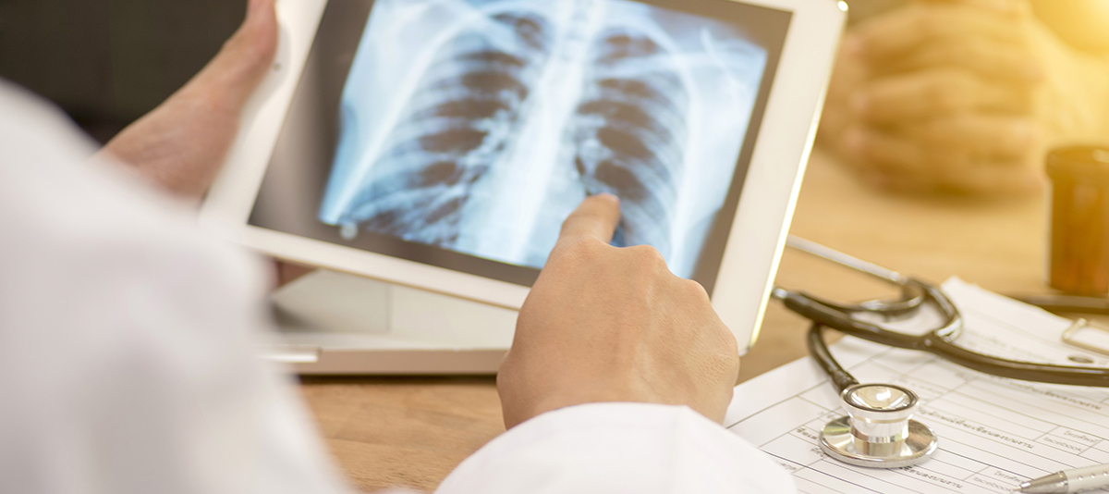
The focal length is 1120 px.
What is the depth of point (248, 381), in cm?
28.4
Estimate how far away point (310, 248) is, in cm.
58.6
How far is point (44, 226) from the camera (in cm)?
26.3
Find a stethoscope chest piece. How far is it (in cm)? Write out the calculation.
Pixel: (878, 428)
Endpoints: (824, 426), (935, 434)
Size in pixels = √((935 - 824)² + (434 - 426)²) = 111 px
Physical size ≈ 4.5 cm
Depth = focal length · physical size / size in pixels = 1120 · 4.5 / 111 = 45.4 cm
